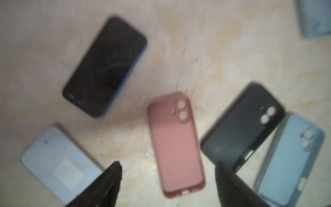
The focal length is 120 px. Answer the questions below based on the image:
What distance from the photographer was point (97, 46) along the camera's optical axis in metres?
0.182

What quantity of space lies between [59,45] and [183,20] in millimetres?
205

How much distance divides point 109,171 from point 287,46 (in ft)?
1.064

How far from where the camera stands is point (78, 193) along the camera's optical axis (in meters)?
0.178

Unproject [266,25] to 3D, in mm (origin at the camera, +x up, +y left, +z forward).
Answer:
(131, -179, 211)

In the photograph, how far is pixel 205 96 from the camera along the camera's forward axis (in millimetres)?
201

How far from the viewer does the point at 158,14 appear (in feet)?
0.645

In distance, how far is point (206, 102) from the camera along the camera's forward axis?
0.201 m

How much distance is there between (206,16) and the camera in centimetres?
20.3

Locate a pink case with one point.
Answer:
(175,143)

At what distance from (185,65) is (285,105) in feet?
0.638

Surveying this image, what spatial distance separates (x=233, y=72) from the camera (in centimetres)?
20.5

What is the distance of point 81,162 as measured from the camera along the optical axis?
0.589ft

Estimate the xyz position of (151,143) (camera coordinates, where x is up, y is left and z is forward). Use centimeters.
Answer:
(-6.4, 2.8, 19.4)

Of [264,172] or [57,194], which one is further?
[264,172]

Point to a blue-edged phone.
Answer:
[104, 68]

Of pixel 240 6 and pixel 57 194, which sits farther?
pixel 240 6

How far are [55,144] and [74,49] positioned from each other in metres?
0.141
